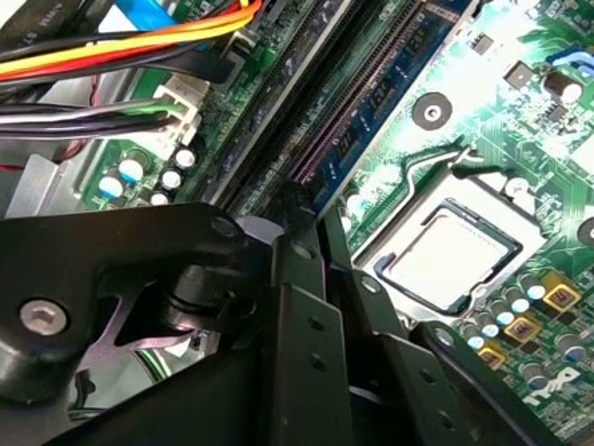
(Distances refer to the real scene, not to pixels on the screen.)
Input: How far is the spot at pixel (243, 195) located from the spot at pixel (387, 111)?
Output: 5.4cm.
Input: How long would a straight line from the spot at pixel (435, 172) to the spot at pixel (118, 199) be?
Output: 10.7cm.
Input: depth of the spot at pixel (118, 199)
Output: 18.1cm.
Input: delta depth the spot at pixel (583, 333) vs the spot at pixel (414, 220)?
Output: 3.1cm.
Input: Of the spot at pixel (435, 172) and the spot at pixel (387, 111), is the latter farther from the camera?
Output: No.
